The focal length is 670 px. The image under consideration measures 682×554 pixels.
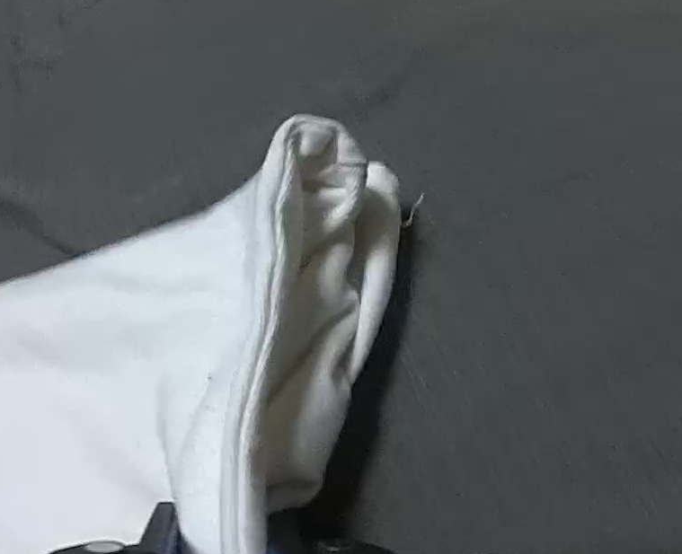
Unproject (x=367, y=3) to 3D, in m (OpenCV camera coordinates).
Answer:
(0.012, -0.096, 0.219)

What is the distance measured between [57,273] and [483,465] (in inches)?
6.18

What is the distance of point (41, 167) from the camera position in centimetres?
27.4

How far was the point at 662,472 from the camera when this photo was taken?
12.0 cm

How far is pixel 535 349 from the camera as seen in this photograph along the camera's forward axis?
14.4cm

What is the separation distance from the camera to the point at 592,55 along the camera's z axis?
17.0 cm

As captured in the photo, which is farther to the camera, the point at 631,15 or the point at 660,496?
the point at 631,15

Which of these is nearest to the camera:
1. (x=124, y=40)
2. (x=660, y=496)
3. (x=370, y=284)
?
(x=660, y=496)

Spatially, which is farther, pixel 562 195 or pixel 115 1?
pixel 115 1

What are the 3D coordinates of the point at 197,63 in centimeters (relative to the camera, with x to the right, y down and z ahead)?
(-5.4, -8.6, 25.0)

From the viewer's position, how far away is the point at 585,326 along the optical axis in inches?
5.57

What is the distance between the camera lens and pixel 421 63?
196mm

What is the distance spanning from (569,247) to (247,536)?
9.7 centimetres

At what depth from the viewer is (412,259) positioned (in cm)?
16.9

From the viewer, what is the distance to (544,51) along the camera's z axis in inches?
6.97

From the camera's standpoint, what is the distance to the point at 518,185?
0.16 meters

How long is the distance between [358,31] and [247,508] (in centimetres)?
16.3

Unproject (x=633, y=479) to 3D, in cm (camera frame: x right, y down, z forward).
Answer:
(6.1, 3.9, 12.3)

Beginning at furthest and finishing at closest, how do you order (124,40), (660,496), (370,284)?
1. (124,40)
2. (370,284)
3. (660,496)

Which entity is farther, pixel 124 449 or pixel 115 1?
pixel 115 1

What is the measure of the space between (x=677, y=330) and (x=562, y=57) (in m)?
0.08

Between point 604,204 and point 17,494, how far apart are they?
17.7cm

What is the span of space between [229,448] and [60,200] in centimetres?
18.0
